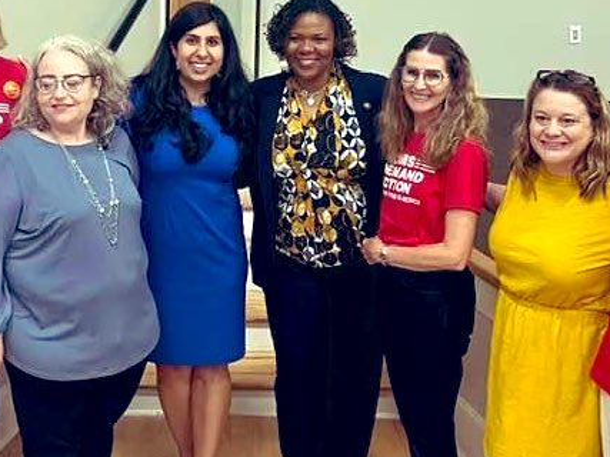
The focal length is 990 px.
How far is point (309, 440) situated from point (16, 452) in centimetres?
111

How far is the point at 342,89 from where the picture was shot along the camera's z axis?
8.06 feet

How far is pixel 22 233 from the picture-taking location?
2.08 m

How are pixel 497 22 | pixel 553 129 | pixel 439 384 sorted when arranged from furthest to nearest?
pixel 497 22 > pixel 439 384 > pixel 553 129

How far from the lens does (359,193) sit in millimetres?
2450

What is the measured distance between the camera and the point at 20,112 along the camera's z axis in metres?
2.16

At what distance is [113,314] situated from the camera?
217cm

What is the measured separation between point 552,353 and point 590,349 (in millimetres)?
76

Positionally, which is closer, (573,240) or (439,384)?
(573,240)

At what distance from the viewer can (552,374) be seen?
209cm

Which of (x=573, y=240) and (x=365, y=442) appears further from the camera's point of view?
(x=365, y=442)

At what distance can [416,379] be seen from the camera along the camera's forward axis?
2390 mm

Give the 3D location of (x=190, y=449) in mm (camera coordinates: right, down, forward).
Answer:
(-321, 618, 2780)

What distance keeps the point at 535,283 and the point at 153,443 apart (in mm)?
1722

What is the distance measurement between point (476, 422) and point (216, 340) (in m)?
1.06

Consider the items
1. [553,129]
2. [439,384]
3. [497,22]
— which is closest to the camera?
[553,129]

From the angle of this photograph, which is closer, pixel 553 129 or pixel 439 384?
pixel 553 129

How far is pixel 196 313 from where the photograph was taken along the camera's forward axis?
8.20ft

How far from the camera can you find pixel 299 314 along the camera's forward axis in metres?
2.52

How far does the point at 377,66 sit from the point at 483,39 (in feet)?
2.40

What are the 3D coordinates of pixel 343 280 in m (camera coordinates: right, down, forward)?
(0.10, 0.13, 2.49)

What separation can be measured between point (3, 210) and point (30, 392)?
43 cm

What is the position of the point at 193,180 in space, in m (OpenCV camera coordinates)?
(-0.27, -0.12, 2.40)
